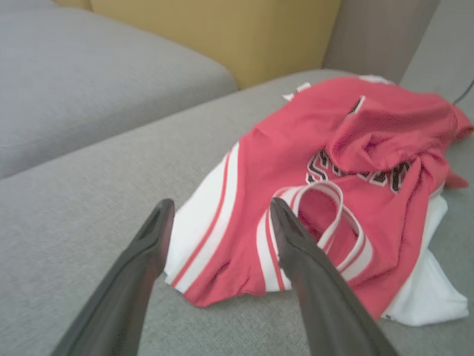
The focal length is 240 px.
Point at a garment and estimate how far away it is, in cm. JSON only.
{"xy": [300, 162], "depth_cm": 23.1}
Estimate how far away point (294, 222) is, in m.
0.090
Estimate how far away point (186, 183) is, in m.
0.242
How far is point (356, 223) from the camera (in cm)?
16.2
